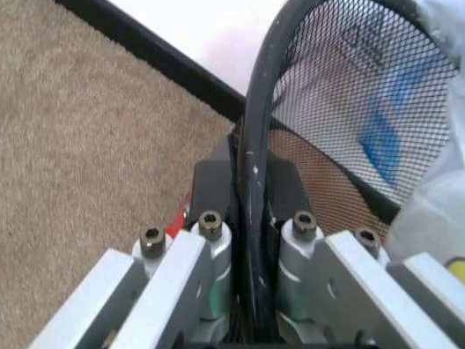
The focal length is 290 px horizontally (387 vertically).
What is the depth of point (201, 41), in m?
0.423
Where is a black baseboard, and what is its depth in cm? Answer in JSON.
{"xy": [90, 2], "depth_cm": 42.1}
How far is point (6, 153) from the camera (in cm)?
34.6
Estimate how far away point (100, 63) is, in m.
0.436
